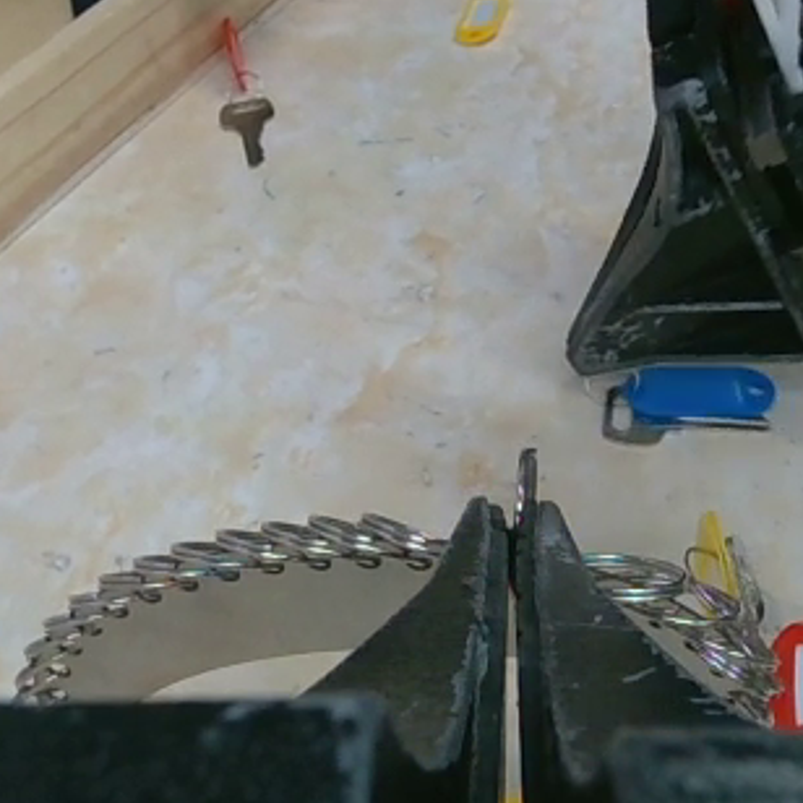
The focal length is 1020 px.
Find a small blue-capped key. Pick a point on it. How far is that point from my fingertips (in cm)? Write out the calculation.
Where the fingertips would meet: at (517, 529), depth ≈ 14.9 cm
Small blue-capped key: at (663, 397), depth ≈ 32.1 cm
Forward = object depth − fingertip depth = 32.1 − 14.9 = 17.2 cm
Right of the fingertips ≈ 4.7 cm
Down from the fingertips ≈ -1.9 cm
Straight-line distance = √(forward² + right² + down²) = √(17.2² + 4.7² + (-1.9)²) = 17.9 cm
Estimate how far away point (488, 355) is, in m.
0.354
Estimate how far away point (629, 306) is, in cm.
30.1
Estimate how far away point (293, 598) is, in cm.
18.7
